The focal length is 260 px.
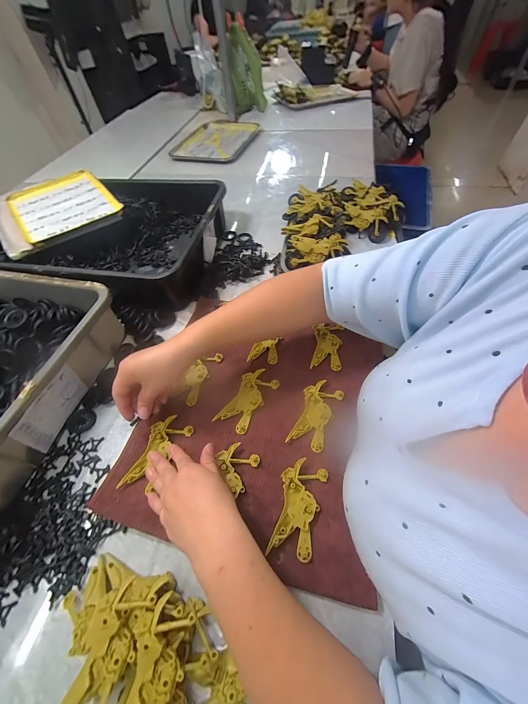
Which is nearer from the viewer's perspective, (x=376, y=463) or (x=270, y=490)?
(x=376, y=463)

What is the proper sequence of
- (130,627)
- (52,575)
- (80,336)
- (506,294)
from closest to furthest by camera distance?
(506,294)
(130,627)
(52,575)
(80,336)

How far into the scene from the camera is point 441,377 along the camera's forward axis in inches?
9.23

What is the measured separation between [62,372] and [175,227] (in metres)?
0.48

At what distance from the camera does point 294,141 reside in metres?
1.01

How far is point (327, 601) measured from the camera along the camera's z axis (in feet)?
0.90

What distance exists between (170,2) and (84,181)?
169.3 cm

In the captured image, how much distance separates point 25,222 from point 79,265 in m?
0.16

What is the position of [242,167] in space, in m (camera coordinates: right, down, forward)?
(-0.077, -0.660, 0.936)

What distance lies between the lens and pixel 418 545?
19.4 centimetres

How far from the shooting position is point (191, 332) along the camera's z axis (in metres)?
0.34

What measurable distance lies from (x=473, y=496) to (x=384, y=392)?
127 millimetres

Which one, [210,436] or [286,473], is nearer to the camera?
[286,473]

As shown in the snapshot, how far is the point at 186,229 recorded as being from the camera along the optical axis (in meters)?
0.69

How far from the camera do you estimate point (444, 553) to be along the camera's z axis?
17.7 centimetres

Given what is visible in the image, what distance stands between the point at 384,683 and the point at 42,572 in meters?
0.36

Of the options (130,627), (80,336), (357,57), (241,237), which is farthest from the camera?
(357,57)

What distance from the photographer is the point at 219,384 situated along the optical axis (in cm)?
42.0

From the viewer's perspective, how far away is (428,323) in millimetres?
272

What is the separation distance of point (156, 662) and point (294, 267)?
21.93 inches

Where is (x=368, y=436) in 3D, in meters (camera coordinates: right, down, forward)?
(0.114, 0.091, 0.284)

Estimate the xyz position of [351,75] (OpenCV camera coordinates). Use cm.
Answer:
(47.8, -151.3, 143.1)

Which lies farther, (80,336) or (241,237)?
(241,237)
